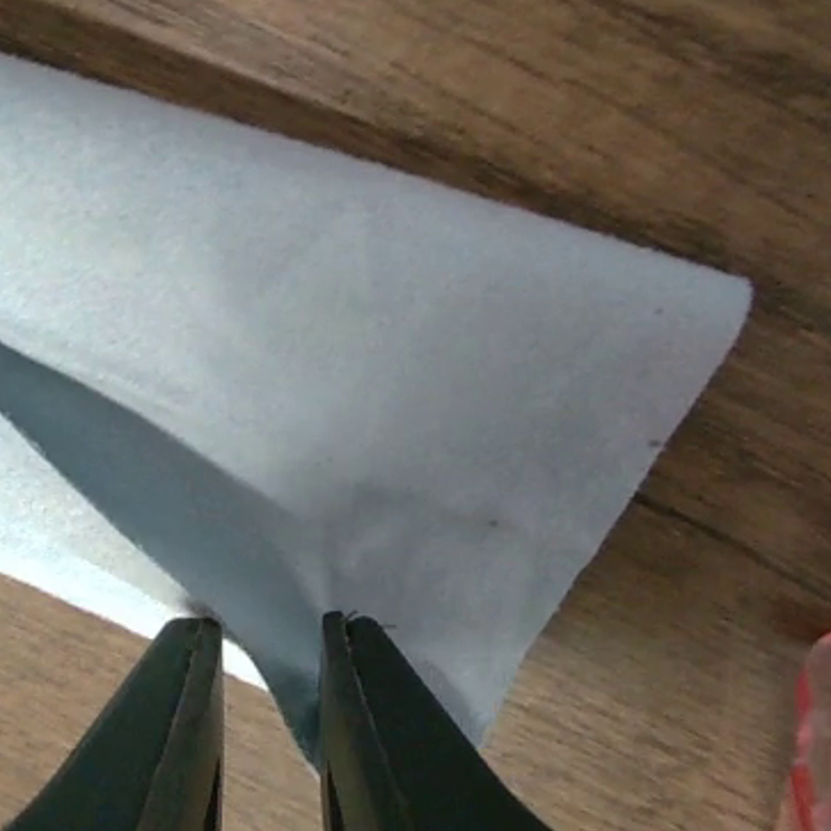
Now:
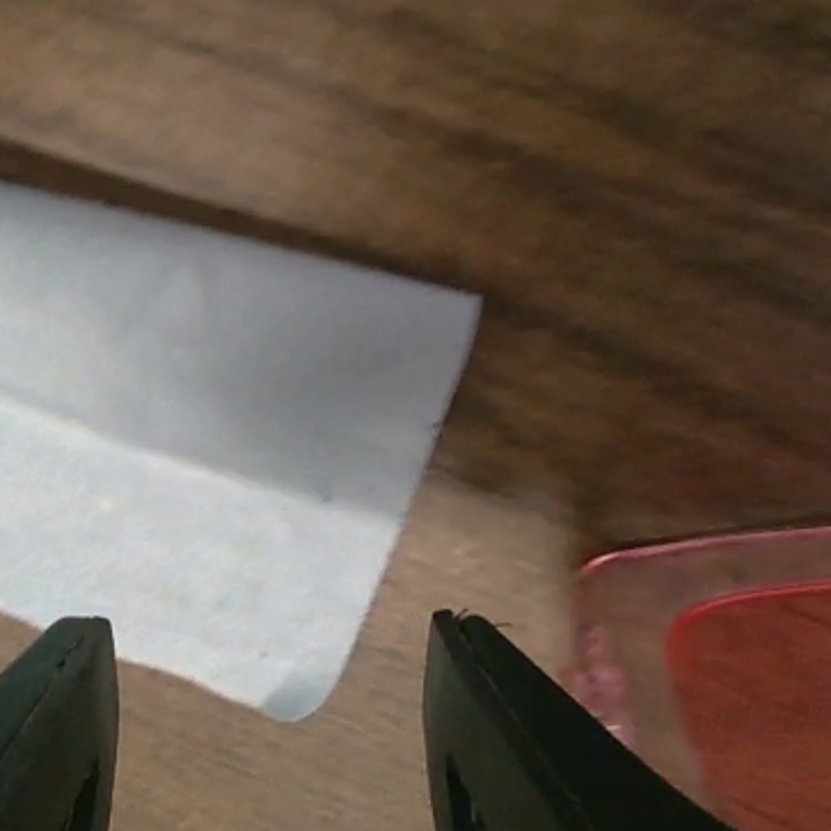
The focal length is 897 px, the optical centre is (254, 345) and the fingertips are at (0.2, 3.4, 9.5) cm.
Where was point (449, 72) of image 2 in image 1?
out of view
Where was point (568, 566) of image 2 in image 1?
[798, 635]
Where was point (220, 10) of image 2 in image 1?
out of view
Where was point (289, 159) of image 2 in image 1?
[502, 75]
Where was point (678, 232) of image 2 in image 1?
out of view
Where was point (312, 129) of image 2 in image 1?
[539, 34]
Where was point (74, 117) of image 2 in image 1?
[202, 0]
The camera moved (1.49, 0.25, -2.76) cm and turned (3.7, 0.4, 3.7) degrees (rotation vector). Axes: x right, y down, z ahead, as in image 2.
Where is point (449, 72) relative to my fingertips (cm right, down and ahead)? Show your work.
In image 1: out of view, so can't triangulate
Depth ~ 9.7 cm
Right of the camera = (x - centre x) * depth / focal length = (449 - 254) * 9.7 / 897 = 2.1 cm
Down from the camera = (y - centre y) * depth / focal length = (72 - 345) * 9.7 / 897 = -3.0 cm
Offset = (right, down, depth) - fingertips = (2.1, -3.0, 9.7) - (0.2, 3.4, 9.5) = (1.9, -6.4, 0.2) cm
Between the fingers? no
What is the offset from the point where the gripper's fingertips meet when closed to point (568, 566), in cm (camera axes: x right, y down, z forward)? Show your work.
In image 1: (798, 635)
Lens distortion: small
With the camera's turn undone = (798, 635) rotated by (-3.7, -0.4, -3.7) degrees = (821, 662)
Parallax in x = 821 - 568 = 253 px
Pixels from centre = 821 - 254 = 567 px
Depth = (focal length * move right - pixels from centre * move ahead) / parallax = (897 * 1.49 - 567 * (-2.76)) / 253 = (1336.53 - (-1564.92)) / 253 = 2901.45 / 253 = 11.5 cm
Right of the camera = (x - centre x) * depth / focal length = (568 - 254) * 11.5 / 897 = 4.0 cm
Down from the camera = (y - centre y) * depth / focal length = (566 - 345) * 11.5 / 897 = 2.8 cm
Offset = (right, down, depth) - fingertips = (4.0, 2.8, 11.5) - (0.2, 3.4, 9.5) = (3.8, -0.6, 2.0) cm
Between the fingers? no
